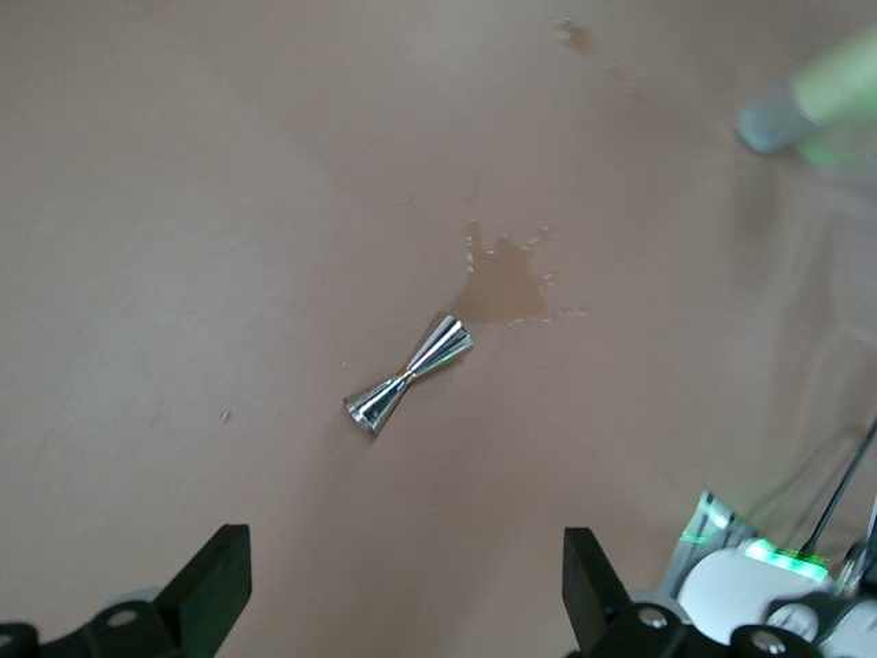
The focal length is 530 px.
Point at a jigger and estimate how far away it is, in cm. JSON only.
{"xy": [409, 374], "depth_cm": 48.4}
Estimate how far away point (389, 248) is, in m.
0.498
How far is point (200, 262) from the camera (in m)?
0.432
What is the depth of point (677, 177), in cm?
66.7
